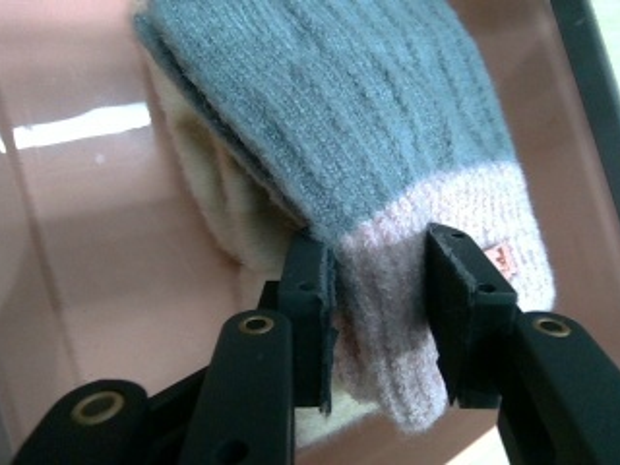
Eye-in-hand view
So which is further, pixel 316,167 or pixel 613,113? Pixel 613,113
What's farther from the viewpoint: pixel 22,347 or pixel 39,438? Pixel 22,347
What's the camera depth reading for pixel 427,260? (Unit: inches) 3.5 inches
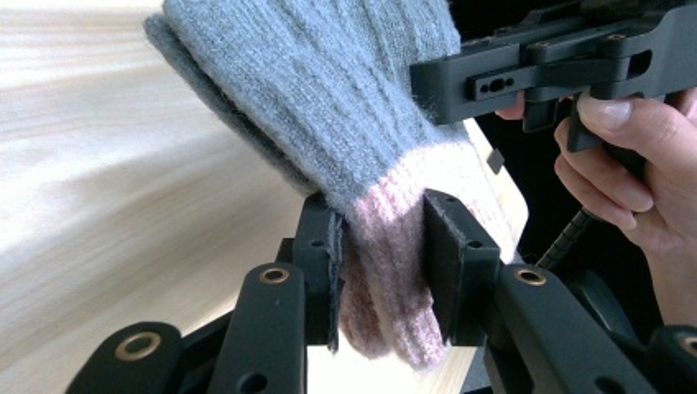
So which is further, pixel 477,311 or pixel 143,153? Pixel 143,153
What's farther from the viewpoint: pixel 438,64 or pixel 170,46? Pixel 438,64
What's the camera depth reading for pixel 446,294? (Unit: inches) 3.0 inches
